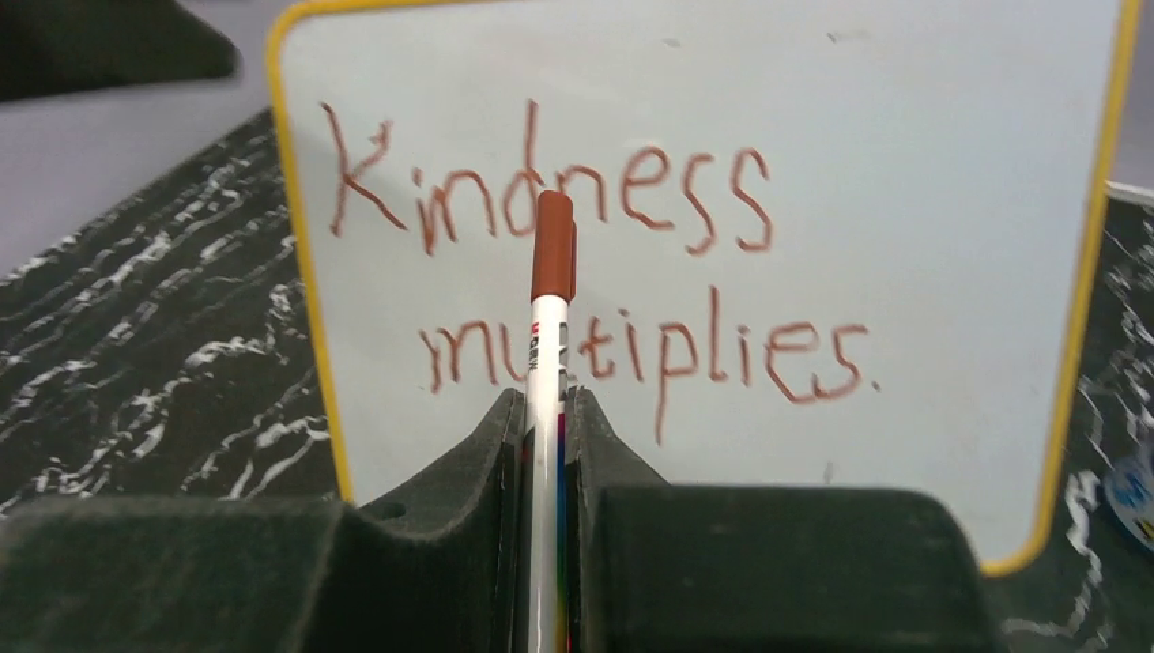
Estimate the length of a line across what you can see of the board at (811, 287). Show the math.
Physical size ≈ 34.8 cm
Endpoints: (306, 287), (1089, 287)
Size in the image = 1089 - 306 = 783 px
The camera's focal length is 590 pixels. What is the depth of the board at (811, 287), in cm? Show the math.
Distance from the camera = focal length * physical size / size in the image = 590 * 34.8 / 783 = 26.2 cm
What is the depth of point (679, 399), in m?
0.28
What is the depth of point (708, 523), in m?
0.03
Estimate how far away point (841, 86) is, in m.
0.24
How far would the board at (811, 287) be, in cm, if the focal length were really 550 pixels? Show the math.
Distance from the camera = focal length * physical size / size in the image = 550 * 34.8 / 783 = 24.4 cm
